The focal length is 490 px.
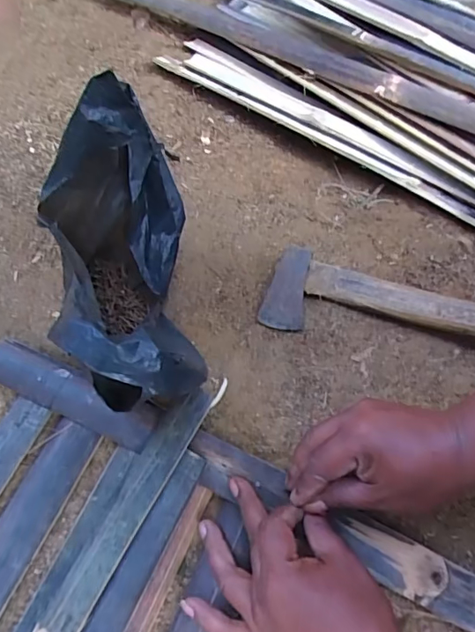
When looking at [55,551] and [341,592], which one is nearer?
[341,592]

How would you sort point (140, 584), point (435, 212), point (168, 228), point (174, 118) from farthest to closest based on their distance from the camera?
point (174, 118), point (435, 212), point (168, 228), point (140, 584)

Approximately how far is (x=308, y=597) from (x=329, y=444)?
10.0cm

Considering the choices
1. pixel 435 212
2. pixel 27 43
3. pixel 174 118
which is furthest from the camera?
pixel 27 43

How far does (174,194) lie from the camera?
0.479 metres

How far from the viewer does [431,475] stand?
1.125 ft

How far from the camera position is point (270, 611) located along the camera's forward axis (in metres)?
0.329

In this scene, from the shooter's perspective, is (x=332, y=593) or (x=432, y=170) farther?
(x=432, y=170)

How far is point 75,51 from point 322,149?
0.411 meters

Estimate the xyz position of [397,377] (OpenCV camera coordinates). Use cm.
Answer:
(15.1, 5.8, 46.7)

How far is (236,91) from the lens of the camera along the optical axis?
2.176ft

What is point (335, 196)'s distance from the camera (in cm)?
60.7

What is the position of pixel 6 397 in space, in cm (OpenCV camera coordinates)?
(-22.1, 7.8, 46.8)

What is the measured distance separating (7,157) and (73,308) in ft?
1.335

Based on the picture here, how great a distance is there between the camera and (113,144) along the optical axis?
0.370 m

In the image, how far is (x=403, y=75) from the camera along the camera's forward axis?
2.059 feet

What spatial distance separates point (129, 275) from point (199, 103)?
11.98 inches

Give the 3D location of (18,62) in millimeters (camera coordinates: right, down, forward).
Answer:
(-323, -373, 710)

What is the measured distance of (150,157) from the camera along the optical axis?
0.435 meters

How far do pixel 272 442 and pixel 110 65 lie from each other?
1.951ft

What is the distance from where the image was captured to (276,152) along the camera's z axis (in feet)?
2.121

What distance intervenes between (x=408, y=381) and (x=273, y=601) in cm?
23.1

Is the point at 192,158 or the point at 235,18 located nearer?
the point at 192,158
